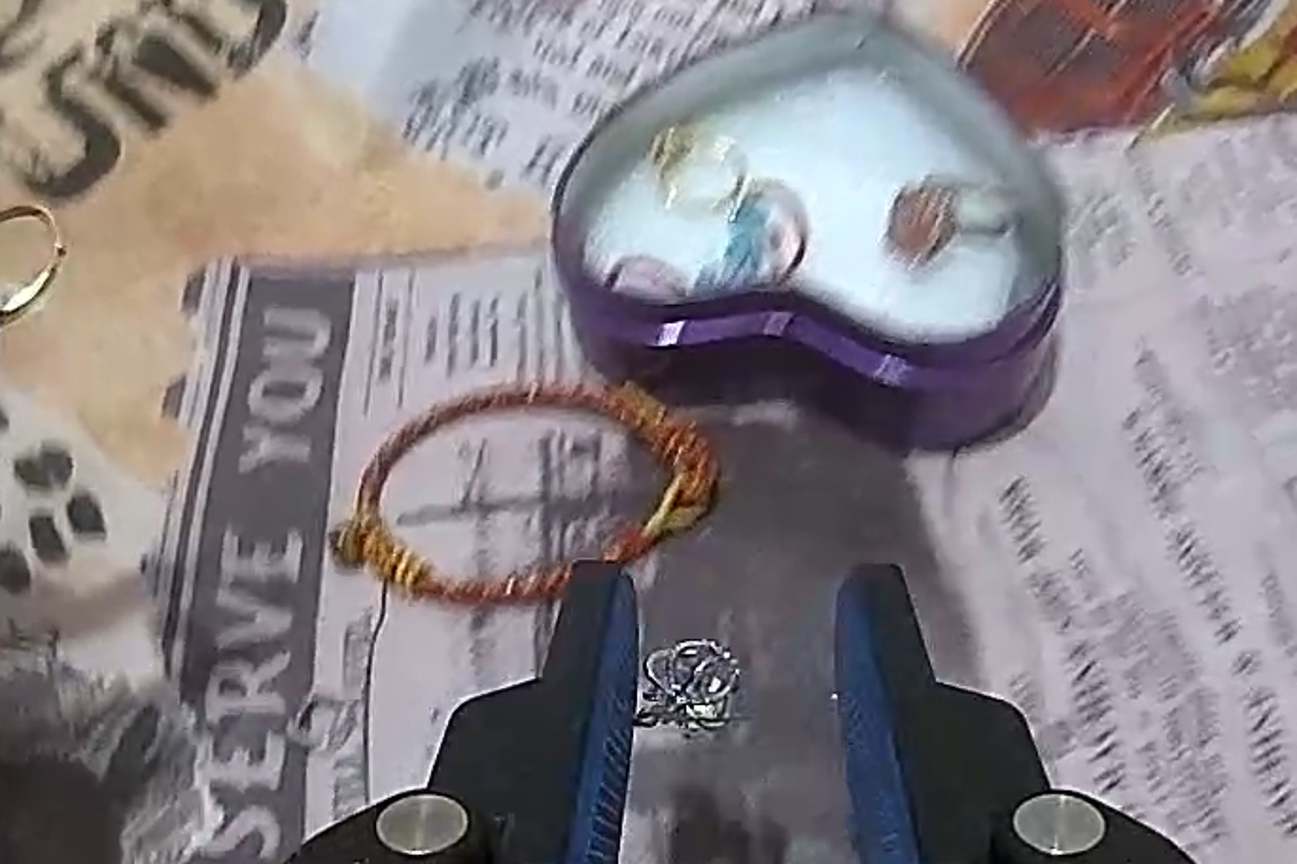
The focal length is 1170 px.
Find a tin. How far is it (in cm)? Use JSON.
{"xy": [851, 354], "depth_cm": 21.4}
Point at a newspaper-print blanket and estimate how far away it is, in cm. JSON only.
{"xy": [1286, 430], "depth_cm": 22.0}
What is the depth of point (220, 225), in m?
0.251
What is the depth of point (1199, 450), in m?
0.219
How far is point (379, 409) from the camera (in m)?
0.230
